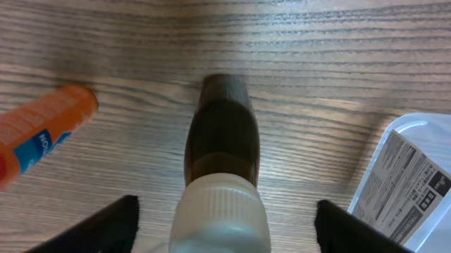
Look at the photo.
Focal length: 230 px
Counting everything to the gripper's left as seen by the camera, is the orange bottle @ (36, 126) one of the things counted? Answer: yes
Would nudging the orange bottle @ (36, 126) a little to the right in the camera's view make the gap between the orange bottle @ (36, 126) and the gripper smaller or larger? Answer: smaller
